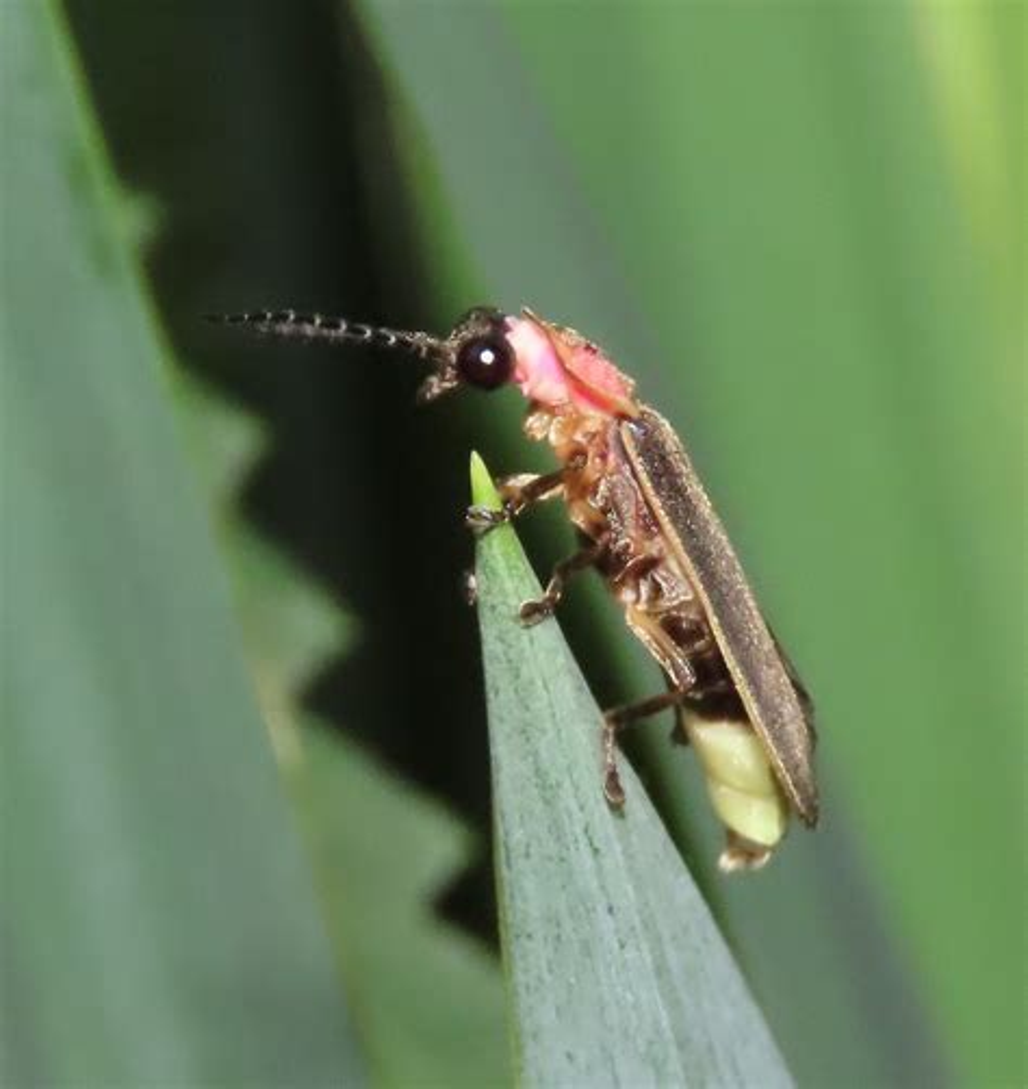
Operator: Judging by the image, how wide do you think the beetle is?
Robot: 0.4 centimetres
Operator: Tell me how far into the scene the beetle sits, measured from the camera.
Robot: 5.5 centimetres
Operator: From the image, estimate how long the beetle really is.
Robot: 1.2 centimetres
